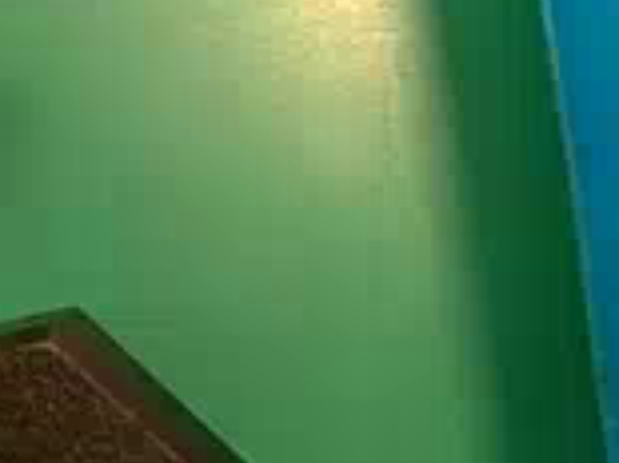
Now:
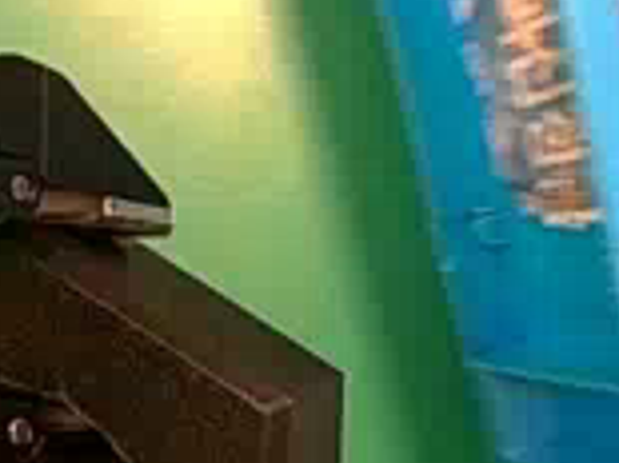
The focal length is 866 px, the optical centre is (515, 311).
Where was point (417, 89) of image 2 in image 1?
[594, 190]
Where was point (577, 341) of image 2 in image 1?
out of view
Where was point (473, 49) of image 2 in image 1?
out of view
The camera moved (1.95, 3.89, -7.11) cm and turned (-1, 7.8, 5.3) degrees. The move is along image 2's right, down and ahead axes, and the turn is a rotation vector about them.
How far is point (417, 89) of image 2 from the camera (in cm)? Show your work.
Same point in image 1: (594, 190)
Lens distortion: small
With the camera's turn undone = (594, 190) rotated by (1, -7.8, -5.3) degrees = (464, 174)
Disparity in y = 174 - 89 = 85 px
Pixels from centre = 174 - 311 = -137 px
Depth = (focal length × move down - pixels from centre × move ahead) / disparity = (866 × 3.89 - (-137) × (-7.11)) / 85 = (3368.74 - 974.07) / 85 = 2394.67 / 85 = 28.2 cm
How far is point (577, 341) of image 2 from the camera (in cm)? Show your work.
Same point in image 1: out of view, so can't triangulate
Estimated depth ≈ 26.9 cm
